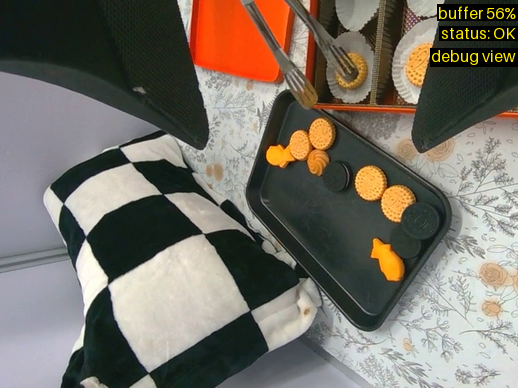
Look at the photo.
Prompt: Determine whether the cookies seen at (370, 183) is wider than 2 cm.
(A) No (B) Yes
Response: B

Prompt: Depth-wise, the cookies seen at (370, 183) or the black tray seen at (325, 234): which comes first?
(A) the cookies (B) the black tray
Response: A

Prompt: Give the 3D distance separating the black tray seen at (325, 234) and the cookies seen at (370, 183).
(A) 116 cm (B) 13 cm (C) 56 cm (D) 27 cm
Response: B

